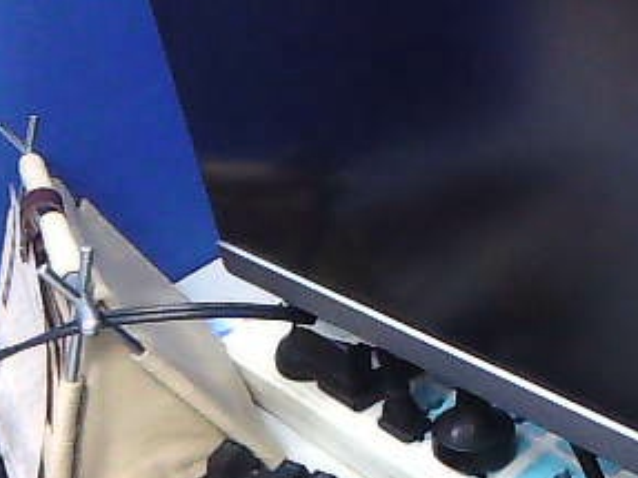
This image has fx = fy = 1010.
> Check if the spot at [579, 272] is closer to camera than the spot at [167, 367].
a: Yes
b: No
a
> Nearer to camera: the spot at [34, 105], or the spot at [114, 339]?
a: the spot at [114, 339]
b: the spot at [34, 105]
a
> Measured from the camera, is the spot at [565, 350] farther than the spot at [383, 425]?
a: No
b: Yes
a
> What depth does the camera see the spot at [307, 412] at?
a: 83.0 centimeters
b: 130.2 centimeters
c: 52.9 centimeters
c
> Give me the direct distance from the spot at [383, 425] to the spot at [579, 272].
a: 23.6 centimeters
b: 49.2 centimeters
a
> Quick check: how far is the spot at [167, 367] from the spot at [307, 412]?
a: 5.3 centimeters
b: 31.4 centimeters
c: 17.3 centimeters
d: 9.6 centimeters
d
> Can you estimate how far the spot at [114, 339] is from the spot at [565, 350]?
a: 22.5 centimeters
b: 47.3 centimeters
a
